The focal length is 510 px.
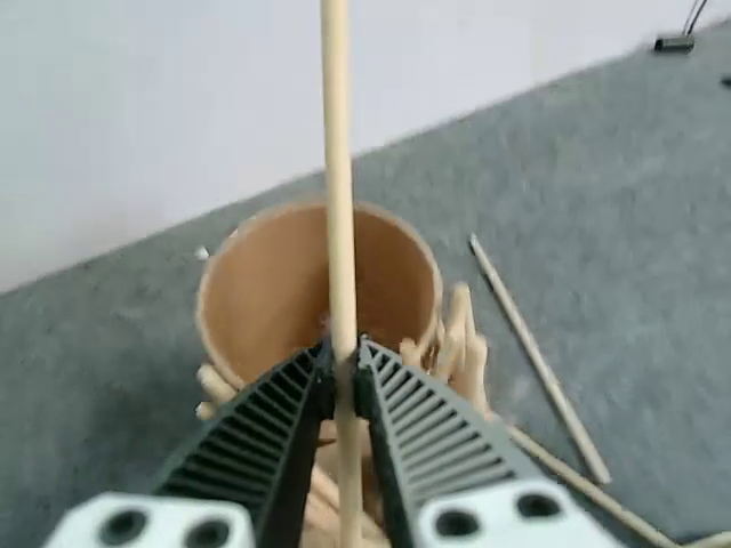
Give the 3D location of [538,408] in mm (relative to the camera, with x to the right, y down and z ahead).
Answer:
(102, 80, 306)

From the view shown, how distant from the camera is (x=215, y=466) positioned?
8.9 centimetres

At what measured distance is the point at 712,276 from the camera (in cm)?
35.0

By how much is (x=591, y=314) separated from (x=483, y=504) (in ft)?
0.98

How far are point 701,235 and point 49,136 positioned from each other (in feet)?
1.50

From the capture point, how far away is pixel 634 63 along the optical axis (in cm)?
51.5

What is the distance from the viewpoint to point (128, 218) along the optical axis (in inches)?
16.45

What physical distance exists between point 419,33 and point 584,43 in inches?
7.46

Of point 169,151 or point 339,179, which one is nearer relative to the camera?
point 339,179

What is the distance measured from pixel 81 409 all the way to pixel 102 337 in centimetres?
5.7

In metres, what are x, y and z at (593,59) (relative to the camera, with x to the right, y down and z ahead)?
(0.230, -0.216, 0.523)

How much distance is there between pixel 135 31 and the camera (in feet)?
1.07

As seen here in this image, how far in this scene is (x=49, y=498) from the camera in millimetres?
307

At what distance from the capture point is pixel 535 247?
1.252ft

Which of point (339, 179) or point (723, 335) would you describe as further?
point (723, 335)

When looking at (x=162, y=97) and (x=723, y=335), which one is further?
(x=162, y=97)

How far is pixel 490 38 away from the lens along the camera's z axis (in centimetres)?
45.7
